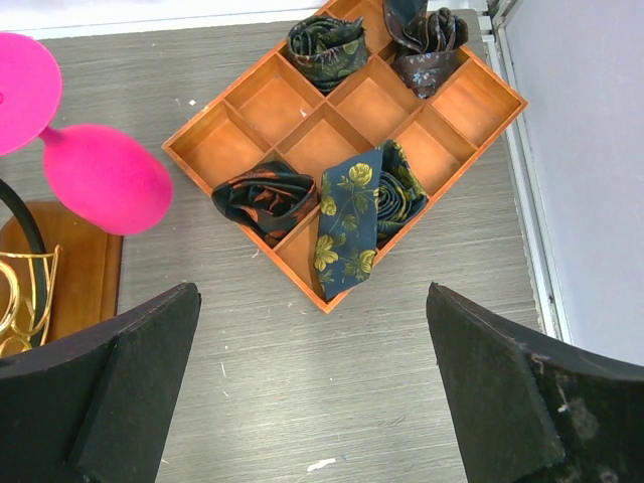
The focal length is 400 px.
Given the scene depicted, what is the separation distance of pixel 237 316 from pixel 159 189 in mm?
176

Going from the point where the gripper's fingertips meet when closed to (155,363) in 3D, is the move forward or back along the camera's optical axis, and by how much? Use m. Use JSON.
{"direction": "back", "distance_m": 0.038}

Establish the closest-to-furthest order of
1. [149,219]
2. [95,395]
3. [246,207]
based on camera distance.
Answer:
[95,395], [149,219], [246,207]

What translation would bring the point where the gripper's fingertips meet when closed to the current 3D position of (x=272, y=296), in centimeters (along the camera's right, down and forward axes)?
(-5.0, 4.1, 31.4)

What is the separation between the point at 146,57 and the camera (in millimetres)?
505

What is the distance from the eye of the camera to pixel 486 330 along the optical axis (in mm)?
97

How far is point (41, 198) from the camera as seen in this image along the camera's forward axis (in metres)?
0.468

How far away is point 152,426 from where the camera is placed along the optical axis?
110 millimetres

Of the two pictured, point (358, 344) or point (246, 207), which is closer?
point (246, 207)

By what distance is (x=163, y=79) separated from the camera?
50.1 centimetres

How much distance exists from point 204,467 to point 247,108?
16.61 inches

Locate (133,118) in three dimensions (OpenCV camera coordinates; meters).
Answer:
(-0.229, -0.160, 0.491)

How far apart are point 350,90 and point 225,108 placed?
0.156m

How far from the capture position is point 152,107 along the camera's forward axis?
0.494m

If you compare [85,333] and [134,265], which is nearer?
[85,333]

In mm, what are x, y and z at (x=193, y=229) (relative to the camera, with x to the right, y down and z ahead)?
(-147, -19, 471)

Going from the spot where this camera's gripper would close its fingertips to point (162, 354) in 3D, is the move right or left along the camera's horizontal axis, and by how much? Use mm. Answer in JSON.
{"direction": "left", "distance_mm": 43}

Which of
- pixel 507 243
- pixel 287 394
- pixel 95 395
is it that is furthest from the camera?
pixel 507 243

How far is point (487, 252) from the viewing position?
1.586 feet

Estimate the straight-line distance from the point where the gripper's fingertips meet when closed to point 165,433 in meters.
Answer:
0.066

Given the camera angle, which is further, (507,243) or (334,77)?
(507,243)

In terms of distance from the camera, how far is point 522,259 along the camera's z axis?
483 millimetres

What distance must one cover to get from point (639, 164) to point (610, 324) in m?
0.178

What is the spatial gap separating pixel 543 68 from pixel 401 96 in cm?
19.1

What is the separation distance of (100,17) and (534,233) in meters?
0.630

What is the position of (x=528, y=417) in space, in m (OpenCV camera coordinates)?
(0.042, 0.034, 0.078)

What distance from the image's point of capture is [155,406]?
0.366ft
